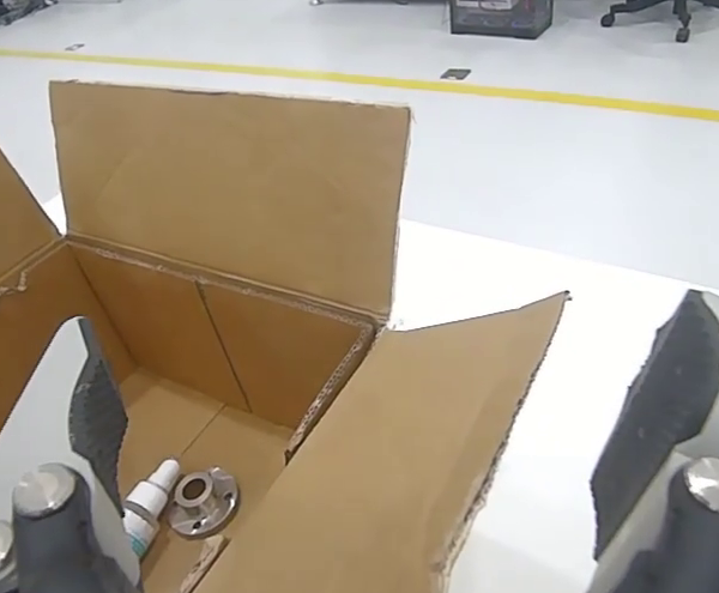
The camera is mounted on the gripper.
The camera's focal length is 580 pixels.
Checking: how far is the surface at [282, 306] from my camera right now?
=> 0.37 meters
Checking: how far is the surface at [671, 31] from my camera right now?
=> 2.46 meters
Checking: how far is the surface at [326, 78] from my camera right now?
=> 2.65 meters
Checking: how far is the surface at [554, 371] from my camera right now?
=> 0.49 meters
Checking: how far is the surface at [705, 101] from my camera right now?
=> 1.98 meters
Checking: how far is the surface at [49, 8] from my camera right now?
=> 4.78 meters
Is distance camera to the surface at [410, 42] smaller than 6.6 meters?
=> Yes
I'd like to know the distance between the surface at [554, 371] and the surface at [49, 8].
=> 5.66 meters
